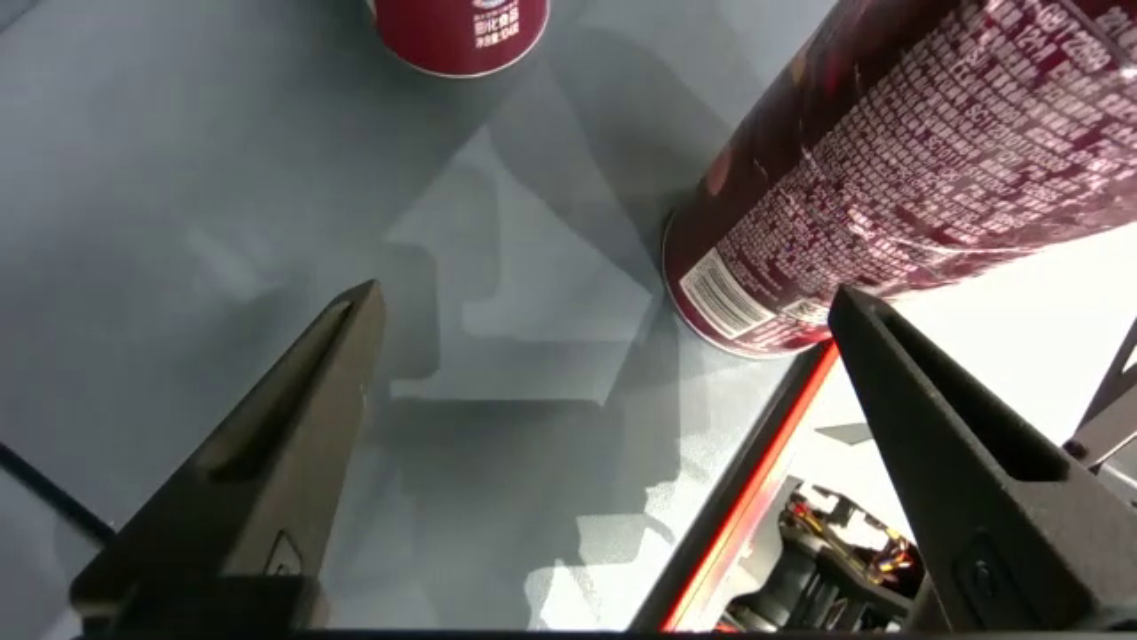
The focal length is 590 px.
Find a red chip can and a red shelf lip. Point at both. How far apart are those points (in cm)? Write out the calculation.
Red chip can: pixel (459, 38), depth ≈ 18.8 cm
Red shelf lip: pixel (764, 482), depth ≈ 19.1 cm
Difference in the image plane ≈ 17.5 cm
Depth difference = 19.1 − 18.8 = 0.3 cm
Total distance = √(difference in the image plane² + depth difference²) = √(17.5² + 0.3²) = 17.5 cm
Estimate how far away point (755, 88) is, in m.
0.22
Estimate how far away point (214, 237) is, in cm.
19.2
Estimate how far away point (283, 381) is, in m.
0.09
